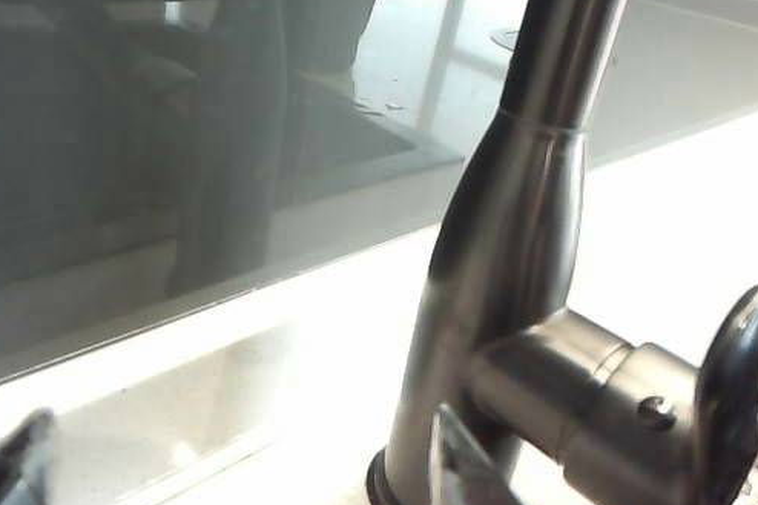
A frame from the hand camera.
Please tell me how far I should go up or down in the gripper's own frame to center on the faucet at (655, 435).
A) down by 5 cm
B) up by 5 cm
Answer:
A
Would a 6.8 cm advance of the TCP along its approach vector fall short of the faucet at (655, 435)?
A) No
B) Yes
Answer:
A
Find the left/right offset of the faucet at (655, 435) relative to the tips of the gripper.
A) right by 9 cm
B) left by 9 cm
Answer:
A
